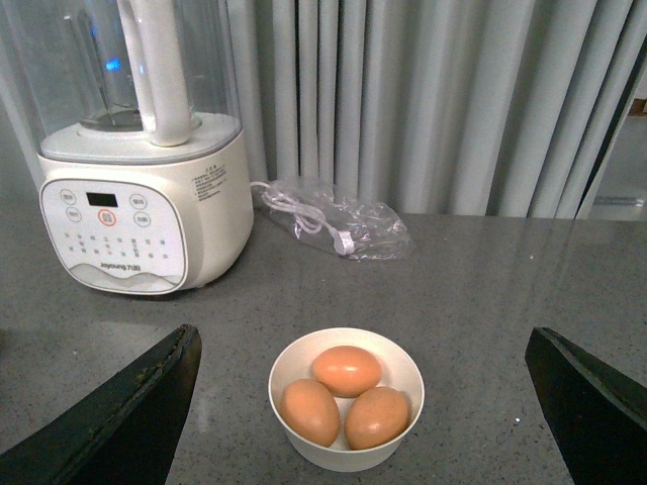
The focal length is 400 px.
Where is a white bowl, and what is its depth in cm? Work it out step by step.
Position in the image: (400, 374)
Edge pixels: (292, 342), (397, 447)
Apparent span = √((397 - 292)² + (447 - 342)²) = 148 px
Real span ≈ 11.8 cm
Depth = focal length × real span / apparent span = 400 × 11.8 / 148 = 31.9 cm
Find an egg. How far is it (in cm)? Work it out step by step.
Position in the image: (378, 414)
Edge pixels: (344, 427), (408, 406)
Apparent span = √((408 - 344)² + (427 - 406)²) = 67 px
Real span ≈ 4.9 cm
Depth = focal length × real span / apparent span = 400 × 4.9 / 67 = 29.3 cm
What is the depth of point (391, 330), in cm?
42.6
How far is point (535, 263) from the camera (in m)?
0.55
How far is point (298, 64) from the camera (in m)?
0.57
